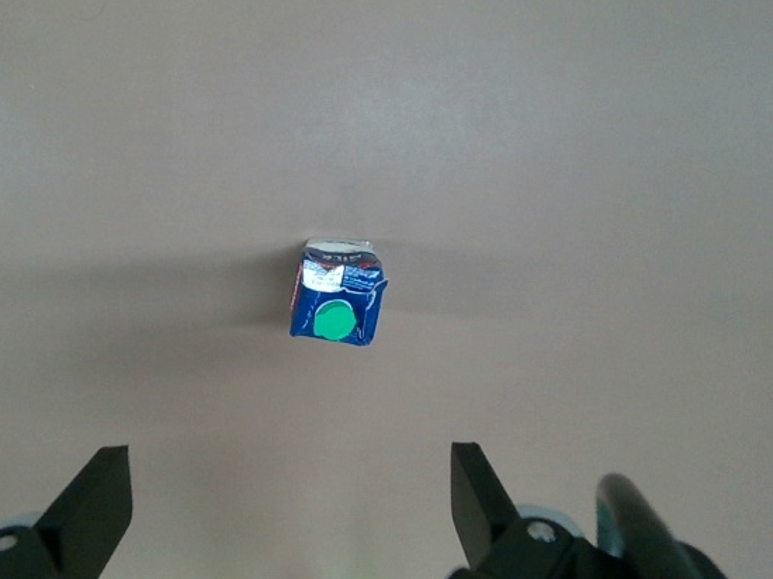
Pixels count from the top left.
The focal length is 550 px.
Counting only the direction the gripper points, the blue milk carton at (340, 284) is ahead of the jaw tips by twenty-seven centimetres.
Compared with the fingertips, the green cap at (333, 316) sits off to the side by two centimetres right.
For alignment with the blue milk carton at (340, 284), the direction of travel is right.
